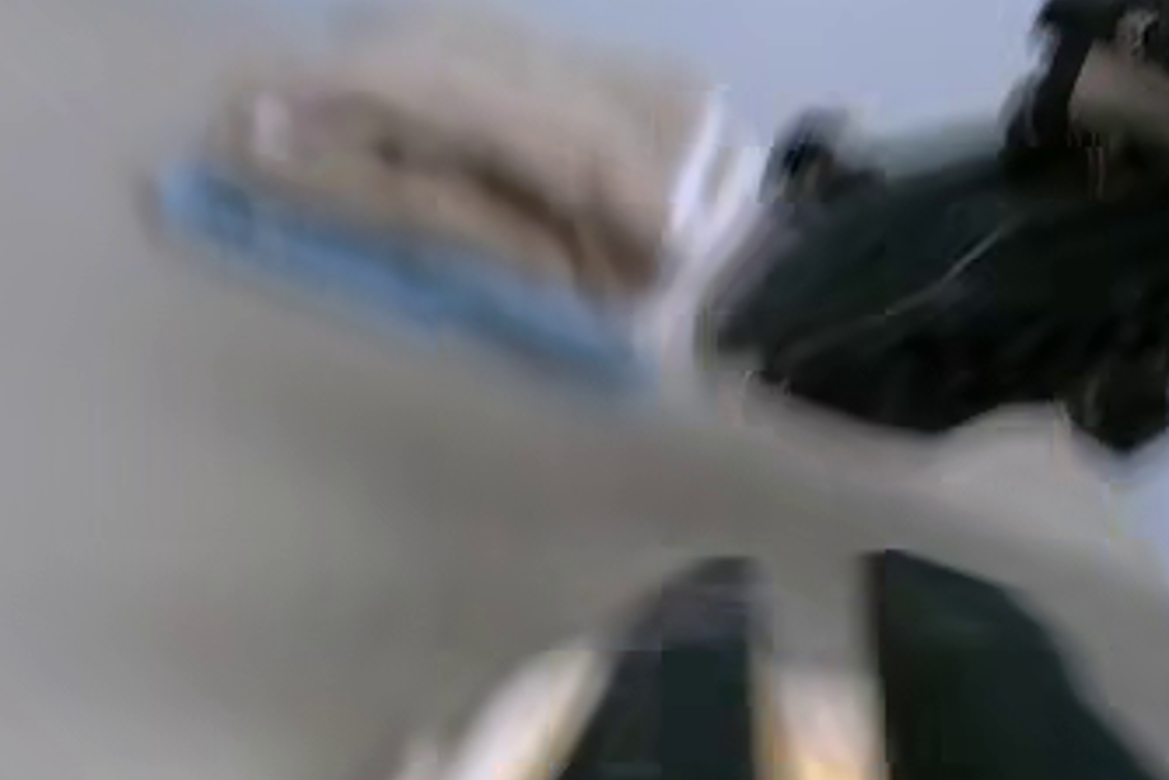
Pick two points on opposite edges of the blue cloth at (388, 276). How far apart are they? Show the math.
Real span ≈ 15.3 cm
Opposite edges: (157, 198), (641, 362)
Span in pixels = √((641 − 157)² + (362 − 198)²) = 511 px
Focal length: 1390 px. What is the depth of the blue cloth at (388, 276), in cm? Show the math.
Depth = focal length × real span / span in pixels = 1390 × 15.3 / 511 = 41.6 cm
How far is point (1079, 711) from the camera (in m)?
0.075
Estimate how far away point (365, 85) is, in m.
0.389
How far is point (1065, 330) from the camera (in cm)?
18.9
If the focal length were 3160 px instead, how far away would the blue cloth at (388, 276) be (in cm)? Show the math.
Depth = focal length × real span / span in pixels = 3160 × 15.3 / 511 = 94.6 cm
